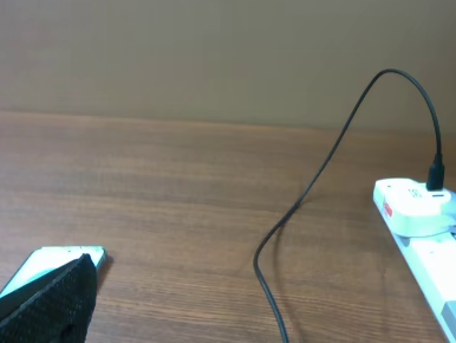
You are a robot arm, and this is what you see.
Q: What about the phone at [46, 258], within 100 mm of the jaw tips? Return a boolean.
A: false
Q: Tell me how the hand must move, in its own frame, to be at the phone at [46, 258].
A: left 212 mm; down 169 mm; forward 193 mm
